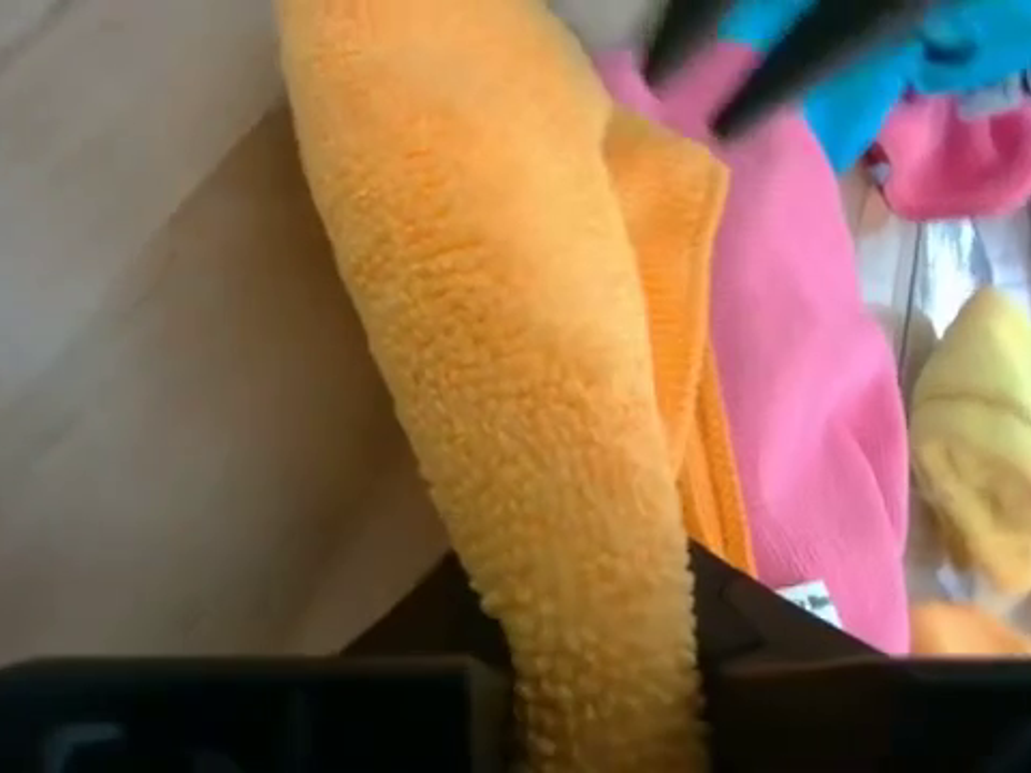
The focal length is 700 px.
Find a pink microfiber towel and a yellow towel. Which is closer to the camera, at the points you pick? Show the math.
Pink microfiber towel: at (971, 164), depth ≈ 29.7 cm
Yellow towel: at (1014, 430), depth ≈ 26.7 cm
Depths: 26.7 < 29.7
Answer: yellow towel
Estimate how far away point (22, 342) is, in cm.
7.9
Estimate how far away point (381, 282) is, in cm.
8.1
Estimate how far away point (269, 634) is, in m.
0.097
